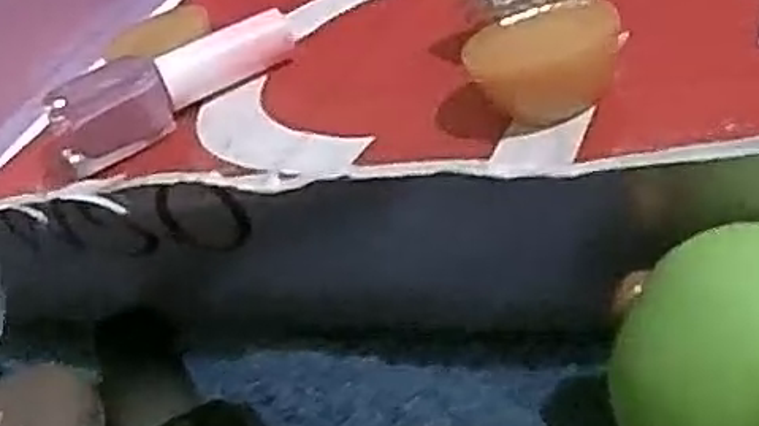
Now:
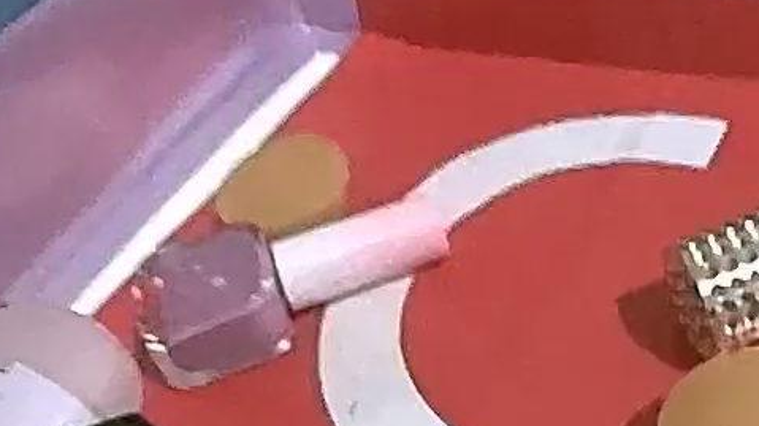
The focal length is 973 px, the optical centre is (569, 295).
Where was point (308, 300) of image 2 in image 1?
[186, 100]
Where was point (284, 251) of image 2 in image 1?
[163, 61]
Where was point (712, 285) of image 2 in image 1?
out of view
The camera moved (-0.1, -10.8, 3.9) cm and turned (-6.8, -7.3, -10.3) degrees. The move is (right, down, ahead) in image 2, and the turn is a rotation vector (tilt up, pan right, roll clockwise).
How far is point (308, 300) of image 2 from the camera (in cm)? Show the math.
In image 1: (186, 100)
Lens distortion: too large to triangulate
Estimated depth ≈ 23.0 cm
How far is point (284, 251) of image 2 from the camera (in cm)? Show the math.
In image 1: (163, 61)
Lens distortion: too large to triangulate
Estimated depth ≈ 22.7 cm
